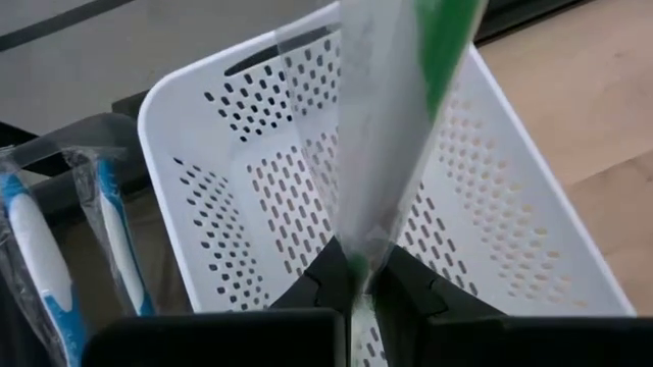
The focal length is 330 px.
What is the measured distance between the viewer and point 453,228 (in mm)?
205

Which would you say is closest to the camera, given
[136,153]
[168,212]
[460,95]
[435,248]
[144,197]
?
[168,212]

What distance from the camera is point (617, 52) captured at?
0.742ft

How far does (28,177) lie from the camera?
156 mm

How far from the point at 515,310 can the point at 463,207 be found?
0.209 ft

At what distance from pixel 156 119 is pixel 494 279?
200mm

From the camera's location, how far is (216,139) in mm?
195

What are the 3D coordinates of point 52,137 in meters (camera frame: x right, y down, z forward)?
(-0.129, -0.023, 0.152)

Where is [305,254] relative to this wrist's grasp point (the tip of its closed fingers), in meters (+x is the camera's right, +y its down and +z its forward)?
(-0.025, 0.024, 0.099)

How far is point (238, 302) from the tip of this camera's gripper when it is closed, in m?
0.08

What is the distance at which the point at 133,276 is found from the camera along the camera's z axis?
173mm

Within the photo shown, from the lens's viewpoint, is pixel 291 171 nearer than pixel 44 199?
No

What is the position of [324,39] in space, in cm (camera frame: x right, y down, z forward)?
(-0.2, -7.2, 16.0)

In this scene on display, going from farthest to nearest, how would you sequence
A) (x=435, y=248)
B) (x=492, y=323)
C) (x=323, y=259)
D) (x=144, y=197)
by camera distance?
(x=144, y=197)
(x=435, y=248)
(x=323, y=259)
(x=492, y=323)

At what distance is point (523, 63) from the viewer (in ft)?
0.75

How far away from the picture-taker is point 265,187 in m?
0.22

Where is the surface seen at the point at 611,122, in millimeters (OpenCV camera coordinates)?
(188, -42, 217)

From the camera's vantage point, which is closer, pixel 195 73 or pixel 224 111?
pixel 195 73

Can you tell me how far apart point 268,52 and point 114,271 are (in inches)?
5.42

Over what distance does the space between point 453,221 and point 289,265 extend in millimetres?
106

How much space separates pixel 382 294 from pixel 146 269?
188 millimetres

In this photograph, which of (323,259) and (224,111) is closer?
(323,259)

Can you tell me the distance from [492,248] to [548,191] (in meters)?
0.07

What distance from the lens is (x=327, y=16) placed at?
151 millimetres

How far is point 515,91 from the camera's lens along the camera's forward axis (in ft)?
0.74

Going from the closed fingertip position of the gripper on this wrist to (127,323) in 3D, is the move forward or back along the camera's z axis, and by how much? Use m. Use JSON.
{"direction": "back", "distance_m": 0.074}

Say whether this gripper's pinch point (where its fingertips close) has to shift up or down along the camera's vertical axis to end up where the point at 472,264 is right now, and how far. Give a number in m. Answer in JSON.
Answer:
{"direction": "down", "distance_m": 0.028}
